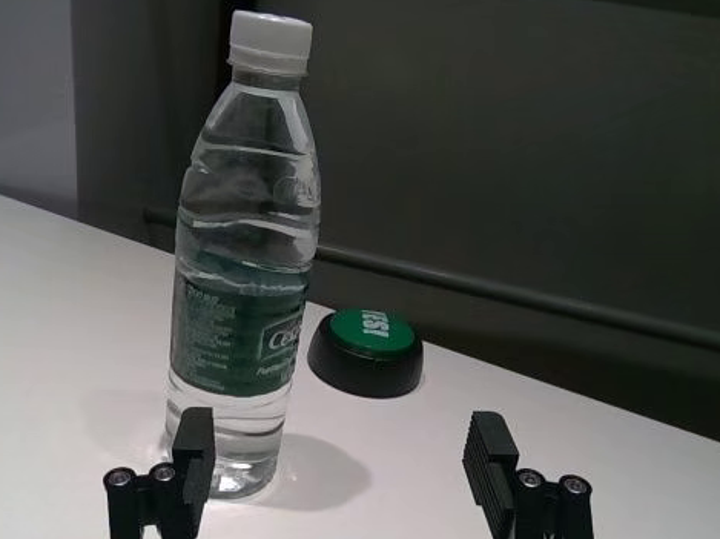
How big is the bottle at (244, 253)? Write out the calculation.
Physical size ≈ 22.6 cm
Endpoints: (220, 497), (268, 16)
Size in the image = √((268 - 220)² + (497 - 16)²) = 483 px
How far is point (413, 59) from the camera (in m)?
0.855
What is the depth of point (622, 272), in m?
0.897
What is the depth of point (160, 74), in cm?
79.5
